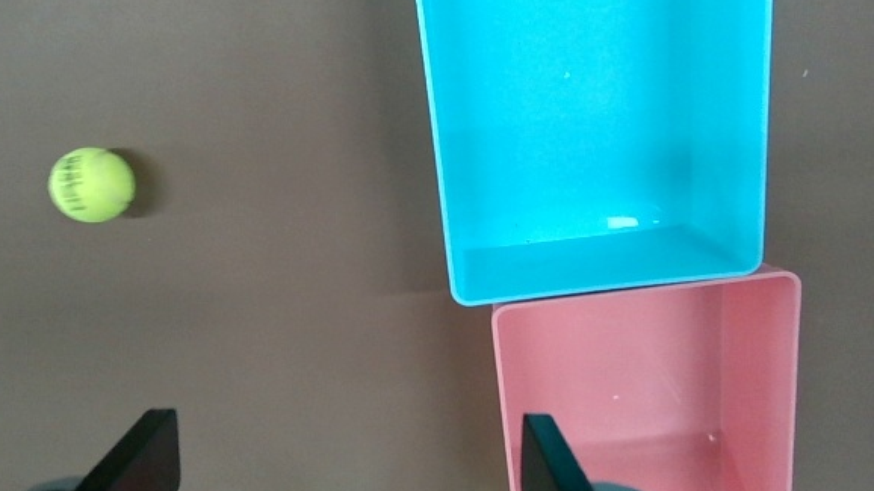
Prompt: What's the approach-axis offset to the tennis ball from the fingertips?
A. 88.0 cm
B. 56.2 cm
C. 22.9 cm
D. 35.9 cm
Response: D.

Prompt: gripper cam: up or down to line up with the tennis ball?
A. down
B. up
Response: B.

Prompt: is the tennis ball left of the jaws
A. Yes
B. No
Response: A.

